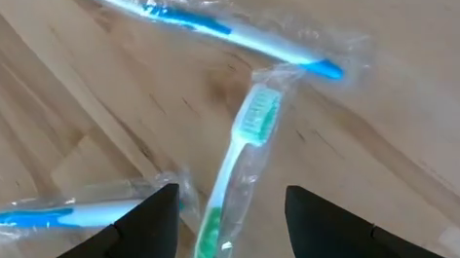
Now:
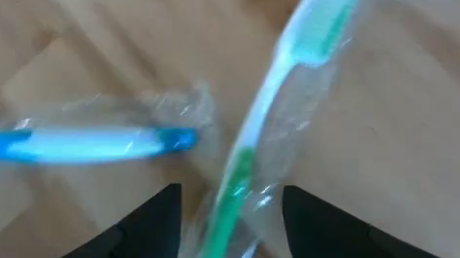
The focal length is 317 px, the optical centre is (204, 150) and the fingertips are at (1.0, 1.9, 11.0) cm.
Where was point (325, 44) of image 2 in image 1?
[263, 130]
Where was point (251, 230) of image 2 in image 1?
out of view
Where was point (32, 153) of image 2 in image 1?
[76, 222]
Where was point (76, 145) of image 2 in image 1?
[104, 216]
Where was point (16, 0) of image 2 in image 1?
[55, 110]
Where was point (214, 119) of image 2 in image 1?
[192, 187]
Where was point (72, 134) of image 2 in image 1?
[100, 208]
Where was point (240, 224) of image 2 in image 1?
out of view
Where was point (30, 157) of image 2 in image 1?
[75, 224]
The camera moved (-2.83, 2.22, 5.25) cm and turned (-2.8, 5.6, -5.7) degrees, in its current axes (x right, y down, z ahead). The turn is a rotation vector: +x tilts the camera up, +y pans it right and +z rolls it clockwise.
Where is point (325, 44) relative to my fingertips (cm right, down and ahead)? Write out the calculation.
Same point in image 1: (263, 130)
Lens distortion: small
With the camera's turn undone = (263, 130) rotated by (2.8, -5.6, 5.7) degrees = (234, 119)
Parallax in x = 234 - 325 = -91 px
Pixels from centre = 234 - 204 = 30 px
Depth = (focal length * move right - pixels from centre * move ahead) / parallax = (317 * (-2.83) - 30 * 5.25) / (-91) = (-897.11 - 157.5) / (-91) = -1054.61 / (-91) = 11.6 cm
Right of the camera = (x - centre x) * depth / focal length = (325 - 204) * 11.6 / 317 = 4.4 cm
Down from the camera = (y - centre y) * depth / focal length = (44 - 150) * 11.6 / 317 = -3.9 cm
From the fingertips = (right, down, depth) - fingertips = (4.4, -3.9, 11.6) - (1.0, 1.9, 11.0) = (3.4, -5.8, 0.6) cm
Would closing now pinch that exact spot? no
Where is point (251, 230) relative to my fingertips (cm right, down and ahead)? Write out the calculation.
Same point in image 1: out of view, so can't triangulate
Depth: about 11.1 cm
Right of the camera = (x - centre x) * depth / focal length = (251 - 204) * 11.1 / 317 = 1.6 cm
Down from the camera = (y - centre y) * depth / focal length = (230 - 150) * 11.1 / 317 = 2.8 cm
From the fingertips = (right, down, depth) - fingertips = (1.6, 2.8, 11.1) - (1.0, 1.9, 11.0) = (0.6, 0.9, 0.1) cm
Would closing now pinch that exact spot? yes
